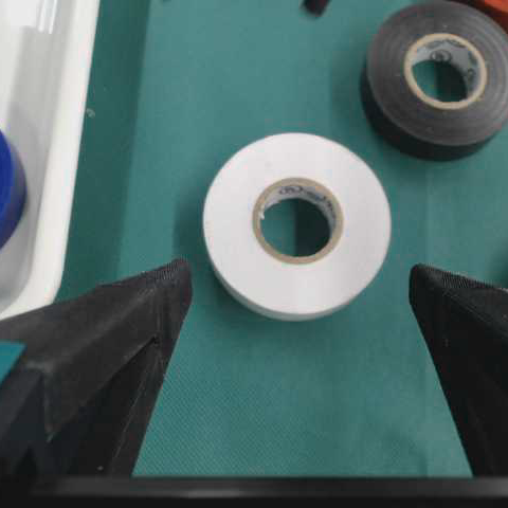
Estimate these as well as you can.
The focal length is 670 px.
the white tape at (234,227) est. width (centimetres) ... 7
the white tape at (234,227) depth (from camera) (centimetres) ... 26
